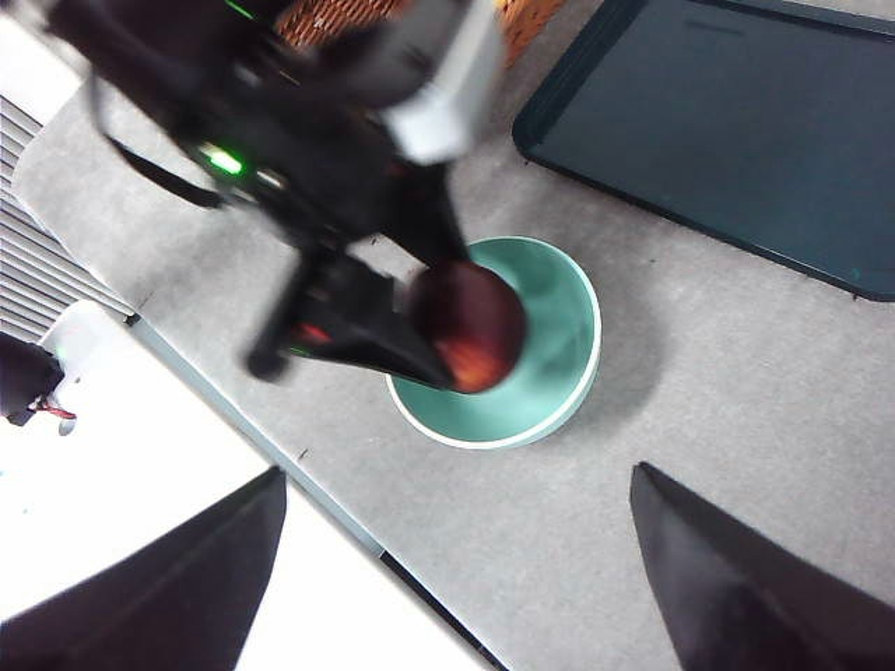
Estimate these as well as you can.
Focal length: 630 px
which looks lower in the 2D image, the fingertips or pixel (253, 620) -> pixel (253, 620)
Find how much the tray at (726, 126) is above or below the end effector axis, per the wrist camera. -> up by 5.0 centimeters
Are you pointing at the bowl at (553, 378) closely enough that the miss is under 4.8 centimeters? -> no
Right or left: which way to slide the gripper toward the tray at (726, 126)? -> right
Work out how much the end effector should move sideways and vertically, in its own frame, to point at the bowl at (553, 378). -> right by 5.2 centimeters, down by 7.7 centimeters
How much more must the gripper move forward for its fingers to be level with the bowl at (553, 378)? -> 21.2 centimeters
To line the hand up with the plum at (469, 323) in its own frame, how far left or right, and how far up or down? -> right by 0.4 centimeters, down by 2.1 centimeters
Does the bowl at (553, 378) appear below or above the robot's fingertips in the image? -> above
